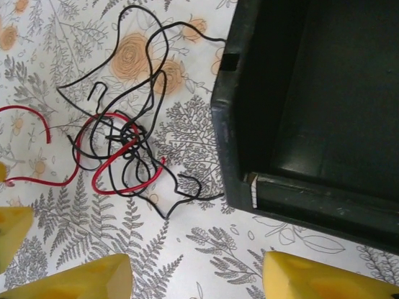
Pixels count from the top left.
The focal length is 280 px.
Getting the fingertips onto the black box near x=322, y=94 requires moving 7.3 centimeters to the right, 3.8 centimeters up and 9.1 centimeters forward.
